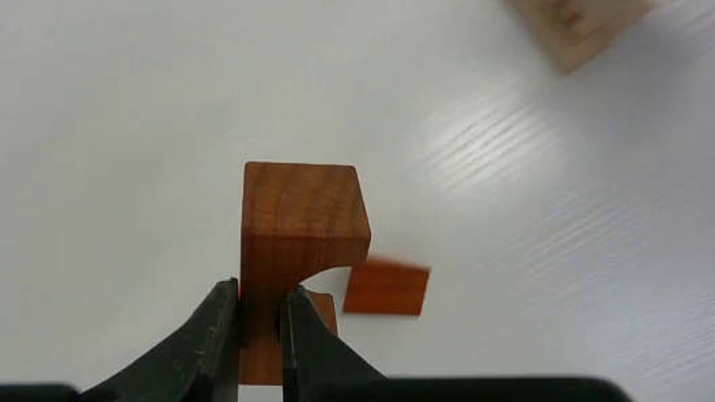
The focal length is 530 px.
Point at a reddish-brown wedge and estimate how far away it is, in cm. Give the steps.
Position in the image: (386, 287)
Opposite edges: (382, 313), (391, 260)
Span in the image = √((391 - 382)² + (313 - 260)²) = 54 px
Physical span ≈ 3.0 cm
Depth = focal length × physical span / span in the image = 530 × 3.0 / 54 = 29.4 cm
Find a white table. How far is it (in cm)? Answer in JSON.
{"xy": [52, 65], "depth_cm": 34.9}
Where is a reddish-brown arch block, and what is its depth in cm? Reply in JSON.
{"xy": [305, 219], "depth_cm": 12.3}
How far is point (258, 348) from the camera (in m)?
0.141
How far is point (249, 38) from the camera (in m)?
0.320
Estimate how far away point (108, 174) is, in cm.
34.5
